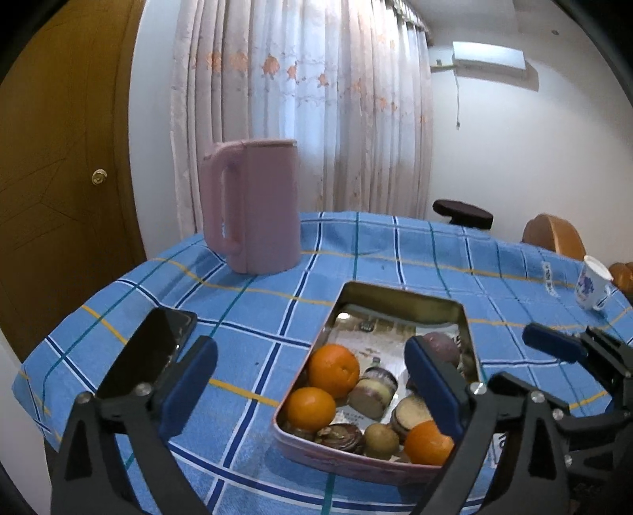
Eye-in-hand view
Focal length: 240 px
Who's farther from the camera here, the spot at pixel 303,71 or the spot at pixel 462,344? the spot at pixel 303,71
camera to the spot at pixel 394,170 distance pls 175.5 centimeters
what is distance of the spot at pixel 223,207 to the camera 35.8 centimeters
